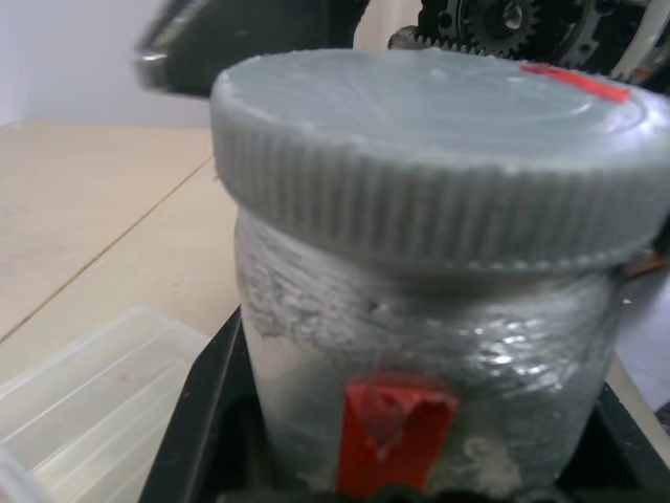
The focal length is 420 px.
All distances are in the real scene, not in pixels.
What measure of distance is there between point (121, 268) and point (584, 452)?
319 millimetres

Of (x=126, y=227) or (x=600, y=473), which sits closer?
(x=600, y=473)

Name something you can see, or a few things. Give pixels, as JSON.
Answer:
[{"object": "box", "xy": [94, 410]}, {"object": "jar", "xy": [418, 345]}]

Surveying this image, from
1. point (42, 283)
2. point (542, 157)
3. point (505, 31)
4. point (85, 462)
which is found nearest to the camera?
point (542, 157)

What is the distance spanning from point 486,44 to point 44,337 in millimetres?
276

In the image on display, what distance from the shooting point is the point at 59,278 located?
302 mm

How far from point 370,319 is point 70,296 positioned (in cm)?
29.8

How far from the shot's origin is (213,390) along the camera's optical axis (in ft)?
0.208

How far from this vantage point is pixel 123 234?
35.6cm

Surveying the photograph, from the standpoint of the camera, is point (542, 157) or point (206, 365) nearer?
point (542, 157)

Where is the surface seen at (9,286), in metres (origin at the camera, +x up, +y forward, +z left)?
(-0.024, 0.293, 0.234)

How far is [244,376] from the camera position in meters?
0.065

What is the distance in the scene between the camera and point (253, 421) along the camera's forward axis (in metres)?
0.063

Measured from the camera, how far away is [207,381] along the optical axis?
0.065m

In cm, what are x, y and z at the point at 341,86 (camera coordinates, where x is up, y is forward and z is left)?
(2.5, 6.2, -0.1)

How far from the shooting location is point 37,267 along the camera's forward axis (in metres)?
0.315

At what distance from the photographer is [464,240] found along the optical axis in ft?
0.155

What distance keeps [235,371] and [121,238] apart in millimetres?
332
